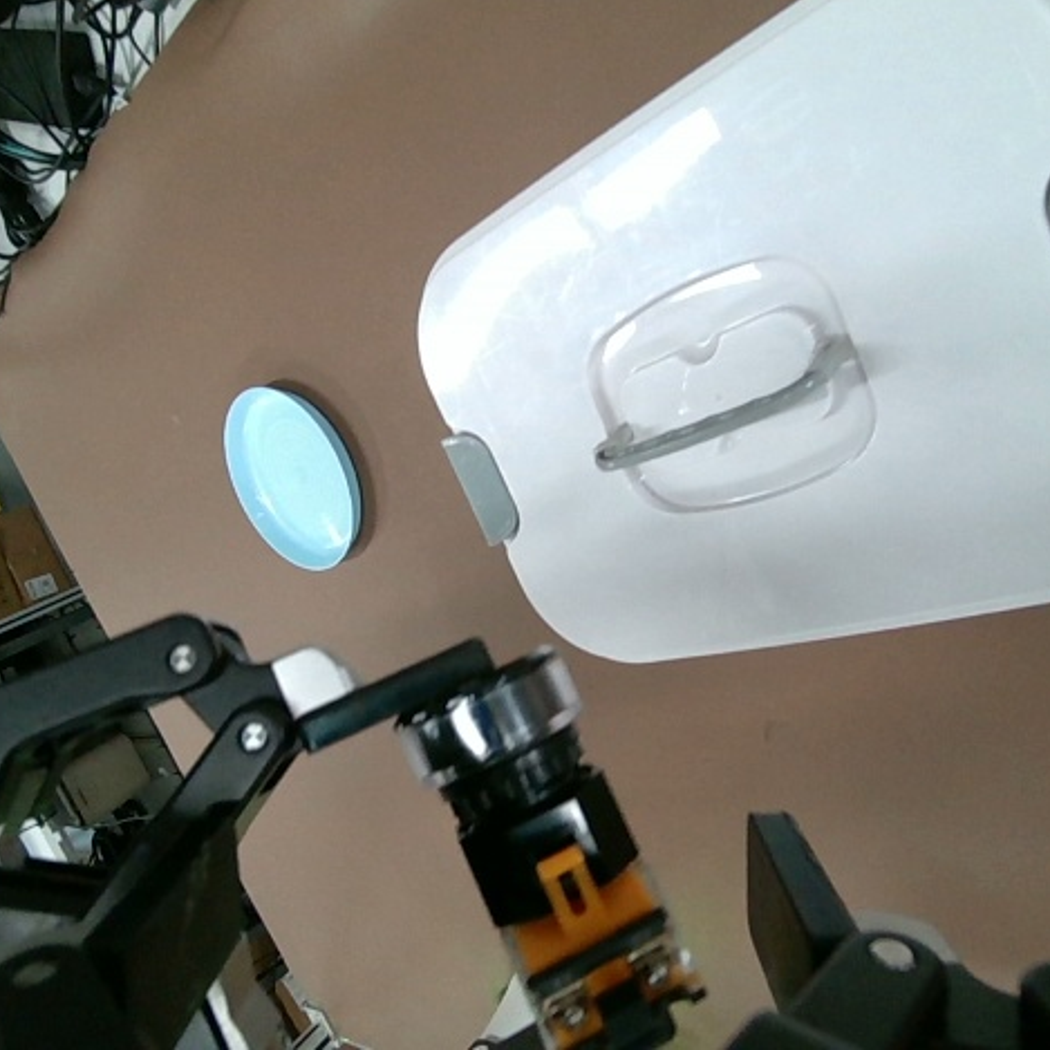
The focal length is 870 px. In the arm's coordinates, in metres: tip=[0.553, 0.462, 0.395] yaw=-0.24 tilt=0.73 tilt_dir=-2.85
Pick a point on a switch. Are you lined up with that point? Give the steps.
Switch: at (545, 838)
Going straight down, the gripper lands at: (498, 825)
Offset right in the picture ~ 0.008 m
Offset up in the picture ~ -0.002 m
Picture right, in the arm's axes = (cos(yaw), sin(yaw)) = (cos(-0.24), sin(-0.24)) = (0.971, -0.238)
Picture up, in the arm's axes = (-sin(yaw), cos(yaw)) = (0.238, 0.971)
Move = offset right * picture right + offset up * picture up = 0.008 * (0.971, -0.238) + (-0.002) * (0.238, 0.971) = (0.007, -0.004) m
New position = tip + move = (0.553, 0.462) + (0.007, -0.004) = (0.560, 0.458) m
Length of the move = sqrt(0.007**2 + (-0.004)**2) = 0.008 m
Lined up (within 0.02 m)? 0.008 < 0.02, so yes
